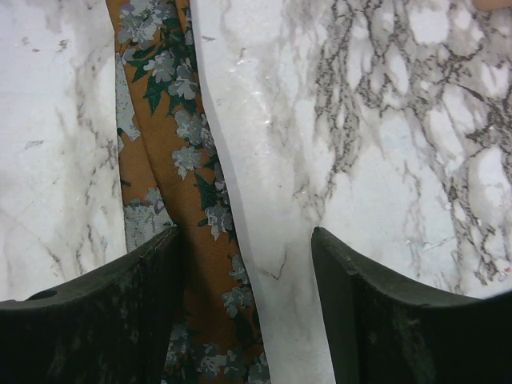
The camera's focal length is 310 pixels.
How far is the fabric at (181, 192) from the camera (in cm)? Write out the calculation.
Physical span ≈ 5.1 cm
Endpoints: (124, 206), (225, 183)
Span in pixels = √((225 − 124)² + (206 − 183)²) = 104 px
Distance from the camera = focal length × physical span / span in pixels = 310 × 5.1 / 104 = 15.2 cm
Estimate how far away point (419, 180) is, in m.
0.158
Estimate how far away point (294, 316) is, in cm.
15.3
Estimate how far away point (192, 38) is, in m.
0.161
